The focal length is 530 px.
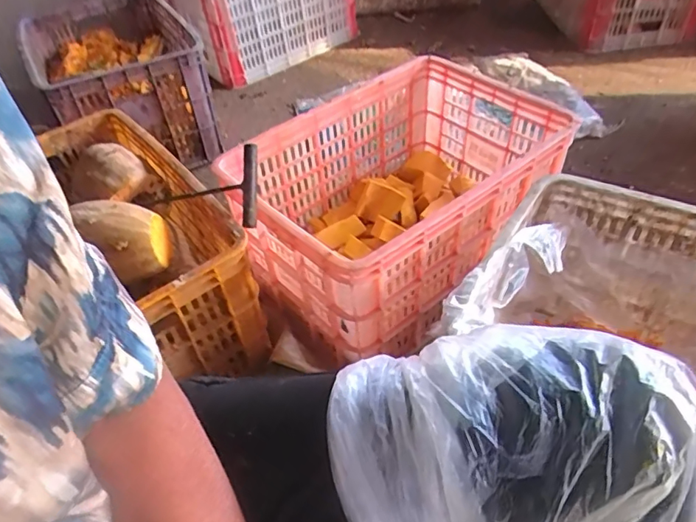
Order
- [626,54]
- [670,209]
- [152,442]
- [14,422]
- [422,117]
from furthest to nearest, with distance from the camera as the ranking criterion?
[626,54] → [422,117] → [670,209] → [152,442] → [14,422]

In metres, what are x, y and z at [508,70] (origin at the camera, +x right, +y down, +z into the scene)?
(0.459, -0.546, 1.524)

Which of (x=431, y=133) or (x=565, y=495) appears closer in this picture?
(x=565, y=495)

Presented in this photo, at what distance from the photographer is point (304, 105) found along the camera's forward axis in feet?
4.83

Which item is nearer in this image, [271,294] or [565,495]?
[565,495]

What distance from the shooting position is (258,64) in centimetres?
156.4

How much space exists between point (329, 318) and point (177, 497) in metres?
0.52

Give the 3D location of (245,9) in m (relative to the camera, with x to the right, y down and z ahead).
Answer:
(-0.286, -0.705, 1.489)

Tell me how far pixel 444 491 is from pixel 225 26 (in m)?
1.45

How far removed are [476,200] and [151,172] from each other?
53.1 cm

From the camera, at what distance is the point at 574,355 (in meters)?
0.29

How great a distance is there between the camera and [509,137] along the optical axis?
102.7cm

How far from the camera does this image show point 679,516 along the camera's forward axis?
0.26m

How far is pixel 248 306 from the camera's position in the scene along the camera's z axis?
2.570 feet

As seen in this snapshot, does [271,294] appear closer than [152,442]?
No

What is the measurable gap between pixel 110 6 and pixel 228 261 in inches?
43.79

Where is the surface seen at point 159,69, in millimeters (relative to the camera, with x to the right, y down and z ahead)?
(-400, -406, 1130)

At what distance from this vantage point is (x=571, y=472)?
0.26 m

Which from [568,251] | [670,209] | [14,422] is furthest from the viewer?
[568,251]

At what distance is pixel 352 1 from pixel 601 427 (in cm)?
163.2

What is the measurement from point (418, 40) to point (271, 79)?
49.4cm

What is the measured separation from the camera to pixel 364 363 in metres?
0.34

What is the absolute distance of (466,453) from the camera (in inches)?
10.90
